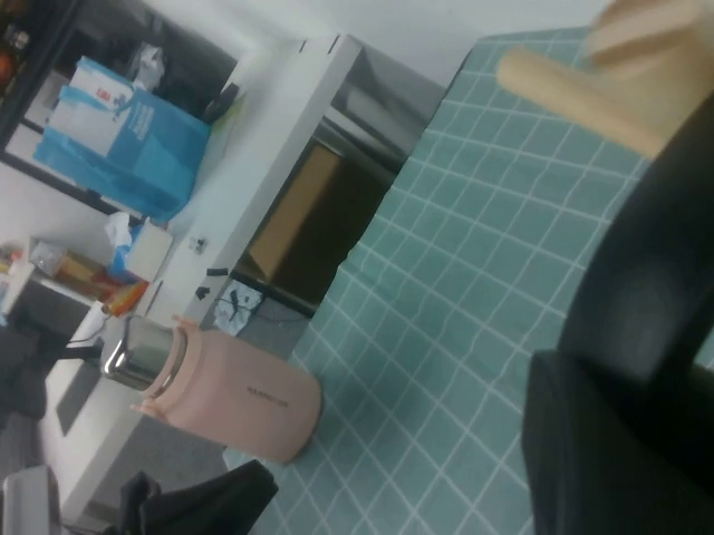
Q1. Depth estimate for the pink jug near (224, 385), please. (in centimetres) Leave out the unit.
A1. 65.1

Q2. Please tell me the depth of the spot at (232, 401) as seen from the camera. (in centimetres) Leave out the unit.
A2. 65.5

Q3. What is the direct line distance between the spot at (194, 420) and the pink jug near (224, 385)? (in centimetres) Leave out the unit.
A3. 4.3

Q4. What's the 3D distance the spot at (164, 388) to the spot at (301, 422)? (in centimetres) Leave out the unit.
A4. 14.9

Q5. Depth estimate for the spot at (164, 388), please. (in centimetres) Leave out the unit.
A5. 63.7

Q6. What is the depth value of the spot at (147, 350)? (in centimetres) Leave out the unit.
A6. 64.1

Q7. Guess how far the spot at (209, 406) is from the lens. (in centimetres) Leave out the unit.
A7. 64.2

